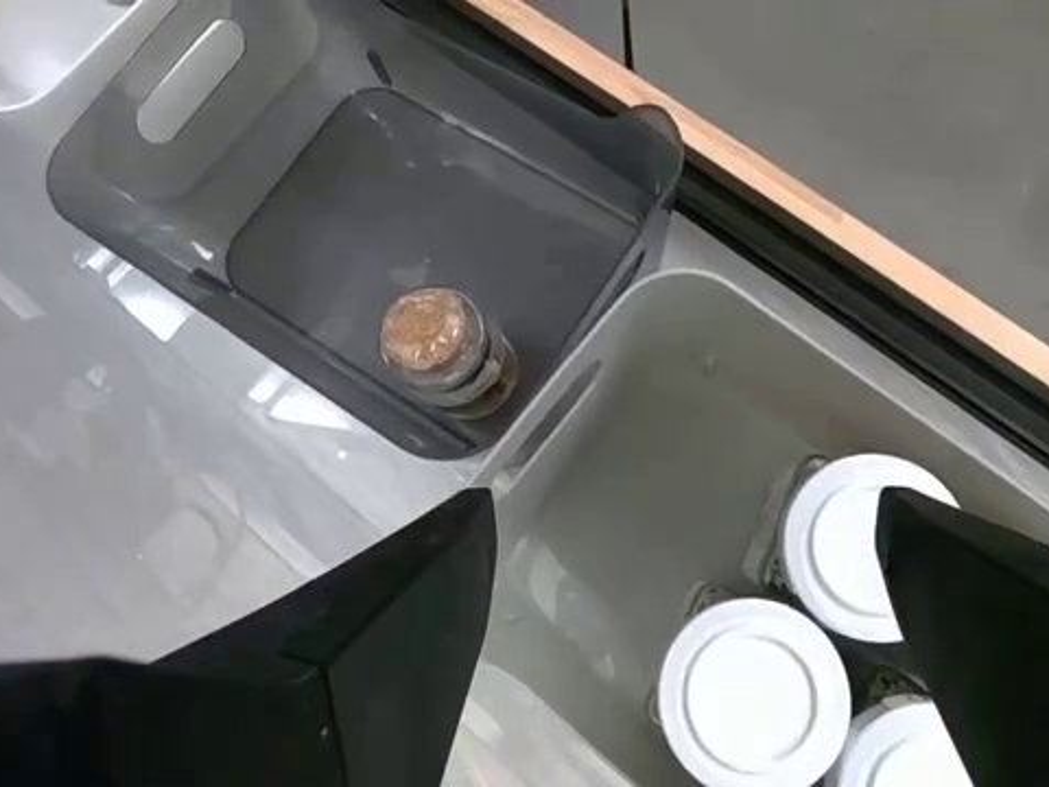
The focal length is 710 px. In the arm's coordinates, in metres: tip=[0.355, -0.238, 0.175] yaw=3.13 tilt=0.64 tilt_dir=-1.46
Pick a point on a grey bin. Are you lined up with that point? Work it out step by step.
Grey bin: at (265, 151)
Going straight down, the gripper lands at: (695, 567)
Gap right in the picture ≈ -0.203 m
Gap up in the picture ≈ 0.195 m
Picture right, in the arm's axes = (cos(yaw), sin(yaw)) = (cos(3.13), sin(3.13)) = (-1.000, 0.012)
Picture up, in the arm's axes = (-sin(yaw), cos(yaw)) = (-0.012, -1.000)
Move = gap right * picture right + gap up * picture up = -0.203 * (-1.000, 0.012) + 0.195 * (-0.012, -1.000) = (0.201, -0.197) m
Goal = tip + move = (0.355, -0.238) + (0.201, -0.197) = (0.556, -0.435) m
Length of the move = sqrt(0.201^2 + (-0.197)^2) = 0.281 m
Lined up (within 0.02 m)? 0.281 >= 0.02, so no
